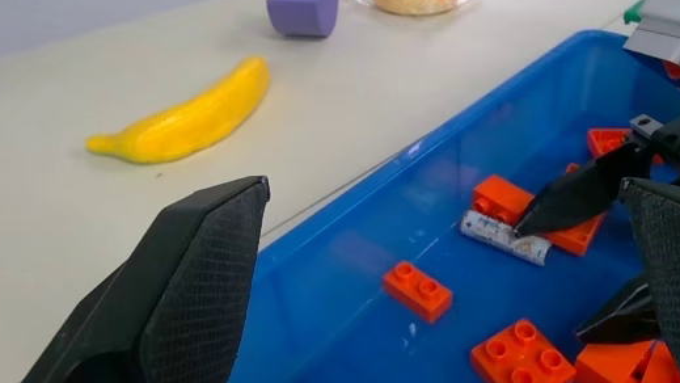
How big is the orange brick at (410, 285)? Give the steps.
Actual span ≈ 3.1 cm
Opposite edges: (390, 271), (444, 310)
Span in the image = √((444 - 390)² + (310 - 271)²) = 67 px
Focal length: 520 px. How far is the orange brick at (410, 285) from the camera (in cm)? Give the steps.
Distance = focal length × actual span / span in the image = 520 × 3.1 / 67 = 24.1 cm
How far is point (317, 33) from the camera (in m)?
0.494
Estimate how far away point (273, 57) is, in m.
0.475
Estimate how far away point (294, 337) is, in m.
0.210
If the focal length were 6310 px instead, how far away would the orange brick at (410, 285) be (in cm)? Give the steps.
Distance = focal length × actual span / span in the image = 6310 × 3.1 / 67 = 292.0 cm
